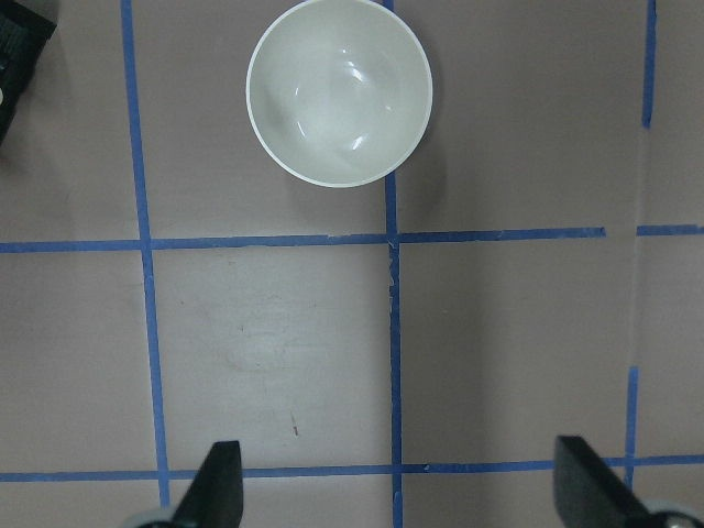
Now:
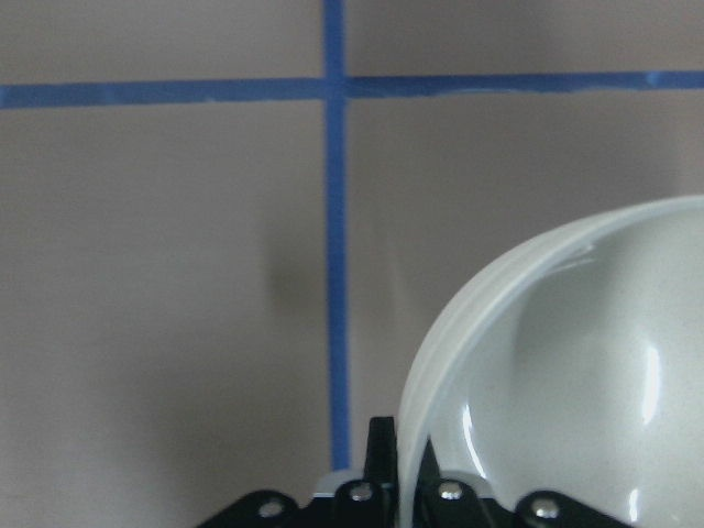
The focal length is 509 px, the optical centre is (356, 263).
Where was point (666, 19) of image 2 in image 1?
out of view
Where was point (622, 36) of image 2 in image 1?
out of view
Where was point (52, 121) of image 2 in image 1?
out of view
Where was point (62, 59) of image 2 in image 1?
out of view
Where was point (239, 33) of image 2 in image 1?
out of view
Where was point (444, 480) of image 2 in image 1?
on the gripper
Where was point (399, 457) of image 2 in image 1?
on the gripper
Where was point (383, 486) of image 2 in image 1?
on the gripper
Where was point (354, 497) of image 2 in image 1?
on the gripper
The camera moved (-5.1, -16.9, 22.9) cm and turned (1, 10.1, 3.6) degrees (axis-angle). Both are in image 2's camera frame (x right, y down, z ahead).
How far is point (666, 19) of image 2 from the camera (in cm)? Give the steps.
Same point in image 1: out of view, so can't triangulate
Depth ≈ 26.2 cm
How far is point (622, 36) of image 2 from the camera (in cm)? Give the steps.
Same point in image 1: out of view, so can't triangulate
Depth ≈ 25.9 cm
